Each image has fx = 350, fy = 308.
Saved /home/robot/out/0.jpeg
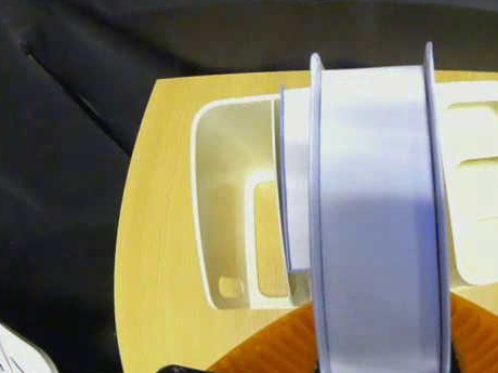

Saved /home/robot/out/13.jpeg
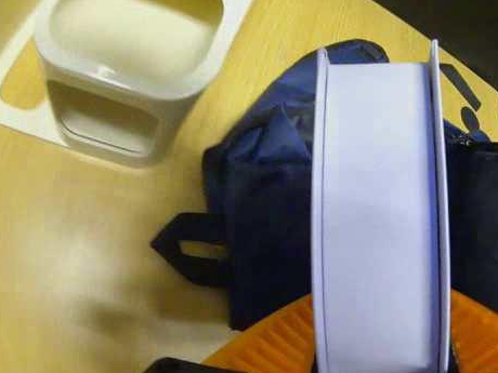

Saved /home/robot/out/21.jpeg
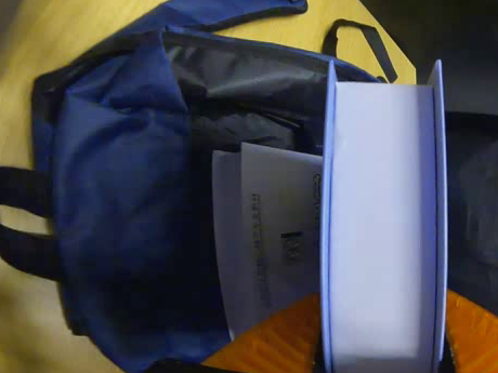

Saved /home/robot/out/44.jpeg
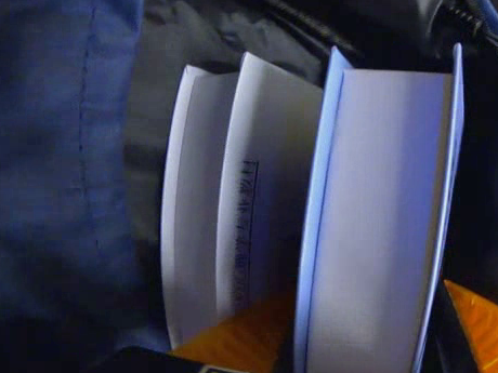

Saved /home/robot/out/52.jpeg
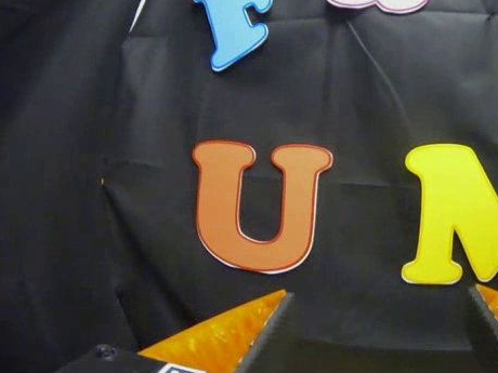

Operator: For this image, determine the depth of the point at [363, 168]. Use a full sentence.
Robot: The range from the camera to the point at [363, 168] is 0.571 meters.
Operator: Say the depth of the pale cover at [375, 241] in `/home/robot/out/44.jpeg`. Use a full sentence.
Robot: In camera coordinates, the pale cover at [375, 241] in `/home/robot/out/44.jpeg` has a depth of 0.080 meters.
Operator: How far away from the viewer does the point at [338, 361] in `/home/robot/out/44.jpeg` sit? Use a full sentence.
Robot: The range from the camera to the point at [338, 361] in `/home/robot/out/44.jpeg` is 0.084 meters.
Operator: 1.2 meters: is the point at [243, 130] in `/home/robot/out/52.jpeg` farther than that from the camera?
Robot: Nope.
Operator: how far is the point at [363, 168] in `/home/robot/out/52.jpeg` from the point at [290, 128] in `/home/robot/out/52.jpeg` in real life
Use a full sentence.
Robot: The actual distance between the point at [290, 128] in `/home/robot/out/52.jpeg` and the point at [363, 168] in `/home/robot/out/52.jpeg` is close to 0.163 meters.
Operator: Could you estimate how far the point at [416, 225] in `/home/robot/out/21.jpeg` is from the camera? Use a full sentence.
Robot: The point at [416, 225] in `/home/robot/out/21.jpeg` has a depth from the camera of 0.096 meters.
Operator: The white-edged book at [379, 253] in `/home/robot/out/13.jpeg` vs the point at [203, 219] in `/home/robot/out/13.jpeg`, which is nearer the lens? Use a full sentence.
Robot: When the white-edged book at [379, 253] in `/home/robot/out/13.jpeg` and the point at [203, 219] in `/home/robot/out/13.jpeg` are compared by distance to the camera, the closer is the white-edged book at [379, 253] in `/home/robot/out/13.jpeg`.
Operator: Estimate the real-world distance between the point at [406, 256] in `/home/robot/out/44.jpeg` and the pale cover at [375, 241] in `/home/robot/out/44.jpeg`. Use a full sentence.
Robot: A string stretched from the point at [406, 256] in `/home/robot/out/44.jpeg` to the pale cover at [375, 241] in `/home/robot/out/44.jpeg` would measure 0.009 meters.
